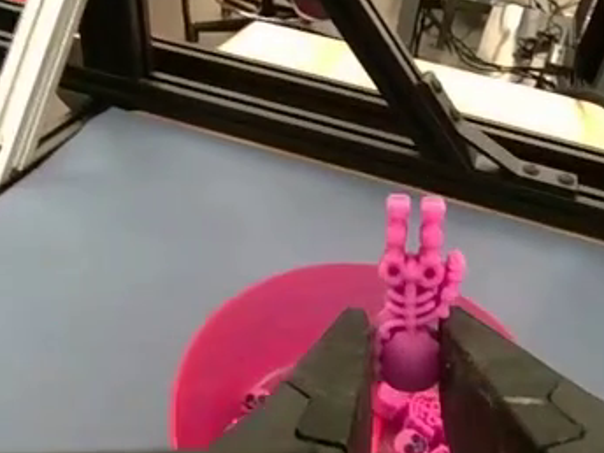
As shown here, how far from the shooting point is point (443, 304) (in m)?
0.099

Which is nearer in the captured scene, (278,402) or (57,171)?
(278,402)

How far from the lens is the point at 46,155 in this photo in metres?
0.338

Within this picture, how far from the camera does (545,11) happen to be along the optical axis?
2.390 m

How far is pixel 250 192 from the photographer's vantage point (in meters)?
0.328

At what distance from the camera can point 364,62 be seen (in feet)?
1.021

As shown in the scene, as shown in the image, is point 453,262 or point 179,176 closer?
point 453,262

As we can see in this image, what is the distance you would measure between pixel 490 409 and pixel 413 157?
277 mm

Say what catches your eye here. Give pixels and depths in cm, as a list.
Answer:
- pink skeleton (411,290): 9.7 cm

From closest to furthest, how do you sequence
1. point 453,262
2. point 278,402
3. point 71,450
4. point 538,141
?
1. point 278,402
2. point 453,262
3. point 71,450
4. point 538,141

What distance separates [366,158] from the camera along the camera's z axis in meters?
0.351

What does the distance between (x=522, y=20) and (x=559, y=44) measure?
0.264m

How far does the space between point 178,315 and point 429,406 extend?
0.114 meters

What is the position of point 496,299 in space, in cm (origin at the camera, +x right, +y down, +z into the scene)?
(9.6, 3.6, 27.4)

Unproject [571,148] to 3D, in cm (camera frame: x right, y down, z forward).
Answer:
(17.6, -5.1, 36.0)

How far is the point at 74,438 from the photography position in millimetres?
203

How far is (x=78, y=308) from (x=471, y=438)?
0.208 metres

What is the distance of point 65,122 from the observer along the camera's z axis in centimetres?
35.9
